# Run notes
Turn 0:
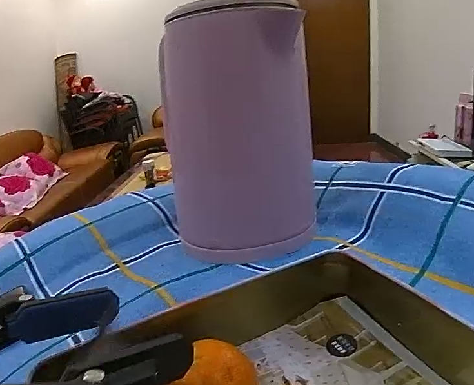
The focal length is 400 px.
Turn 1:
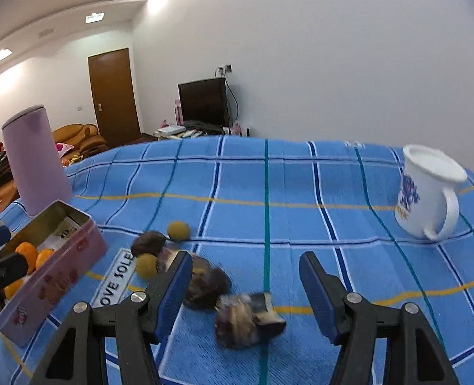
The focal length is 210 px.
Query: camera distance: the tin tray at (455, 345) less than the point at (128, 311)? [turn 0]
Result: yes
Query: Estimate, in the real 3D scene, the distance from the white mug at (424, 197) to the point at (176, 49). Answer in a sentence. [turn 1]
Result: The estimated distance from the point at (176, 49) to the white mug at (424, 197) is 276.4 cm.
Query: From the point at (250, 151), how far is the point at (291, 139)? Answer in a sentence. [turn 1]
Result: A string stretched from the point at (250, 151) to the point at (291, 139) would measure 121.2 cm.
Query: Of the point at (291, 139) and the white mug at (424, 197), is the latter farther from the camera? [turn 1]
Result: no
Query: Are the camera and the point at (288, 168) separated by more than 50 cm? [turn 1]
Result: no
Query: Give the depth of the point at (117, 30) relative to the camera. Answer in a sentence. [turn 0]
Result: Seen from the camera, the point at (117, 30) lies at a depth of 407.3 cm.
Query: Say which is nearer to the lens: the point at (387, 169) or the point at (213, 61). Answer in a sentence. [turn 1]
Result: Of the point at (387, 169) and the point at (213, 61), nearest the camera position is the point at (387, 169).
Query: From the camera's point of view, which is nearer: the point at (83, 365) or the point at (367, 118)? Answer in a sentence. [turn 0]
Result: Out of the point at (83, 365) and the point at (367, 118), closest to the camera is the point at (83, 365).
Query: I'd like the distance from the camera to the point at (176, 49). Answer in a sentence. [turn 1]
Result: The depth of the point at (176, 49) is 206.9 cm.
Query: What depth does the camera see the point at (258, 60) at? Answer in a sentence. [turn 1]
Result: Along the camera's viewing axis, the point at (258, 60) is 135.8 cm out.
